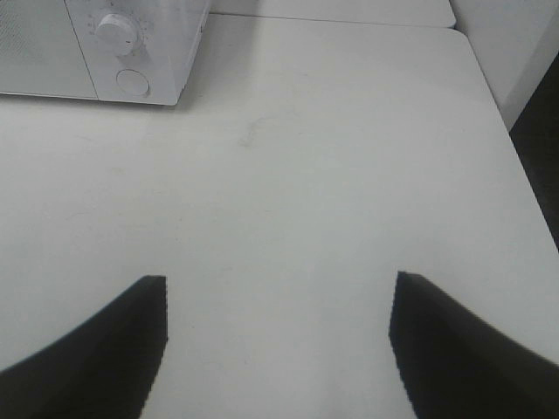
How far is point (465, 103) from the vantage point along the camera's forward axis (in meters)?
0.57

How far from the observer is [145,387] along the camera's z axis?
10.3cm

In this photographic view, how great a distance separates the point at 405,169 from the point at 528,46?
0.21m

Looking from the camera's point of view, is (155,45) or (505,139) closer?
(155,45)

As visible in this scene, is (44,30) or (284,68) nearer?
(44,30)

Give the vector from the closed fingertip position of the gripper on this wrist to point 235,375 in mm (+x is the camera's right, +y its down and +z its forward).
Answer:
(-34, 111, 220)

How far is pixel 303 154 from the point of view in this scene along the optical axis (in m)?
0.50

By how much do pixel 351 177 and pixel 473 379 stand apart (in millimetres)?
405

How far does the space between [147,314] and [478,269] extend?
1.252 feet

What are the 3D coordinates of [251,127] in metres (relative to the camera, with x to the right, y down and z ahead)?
(-0.033, -0.078, 0.521)

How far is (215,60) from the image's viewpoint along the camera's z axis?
601 mm

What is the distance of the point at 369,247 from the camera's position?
1.379ft

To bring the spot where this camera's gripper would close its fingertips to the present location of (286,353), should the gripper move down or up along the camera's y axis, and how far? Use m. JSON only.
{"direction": "down", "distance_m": 0.098}

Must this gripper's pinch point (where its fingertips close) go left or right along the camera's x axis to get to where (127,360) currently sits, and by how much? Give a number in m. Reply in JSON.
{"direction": "left", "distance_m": 0.032}

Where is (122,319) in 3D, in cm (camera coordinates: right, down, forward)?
(-3.2, 2.6, 9.0)

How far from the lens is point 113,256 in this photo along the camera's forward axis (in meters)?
0.40

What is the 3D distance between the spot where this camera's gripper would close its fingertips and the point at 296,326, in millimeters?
260

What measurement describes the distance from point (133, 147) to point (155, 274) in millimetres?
168

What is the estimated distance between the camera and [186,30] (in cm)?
52.5

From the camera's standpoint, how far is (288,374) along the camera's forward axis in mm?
343

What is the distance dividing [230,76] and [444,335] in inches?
21.03

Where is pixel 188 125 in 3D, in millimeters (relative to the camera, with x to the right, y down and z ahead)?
(-108, -80, 517)

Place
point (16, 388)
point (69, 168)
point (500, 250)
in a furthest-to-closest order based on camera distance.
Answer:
point (69, 168) > point (500, 250) > point (16, 388)

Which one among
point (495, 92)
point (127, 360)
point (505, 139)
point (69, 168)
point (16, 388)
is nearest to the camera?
point (16, 388)

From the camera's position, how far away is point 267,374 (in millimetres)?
342

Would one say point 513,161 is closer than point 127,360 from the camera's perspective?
No

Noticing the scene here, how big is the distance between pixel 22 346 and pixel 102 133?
0.24 m
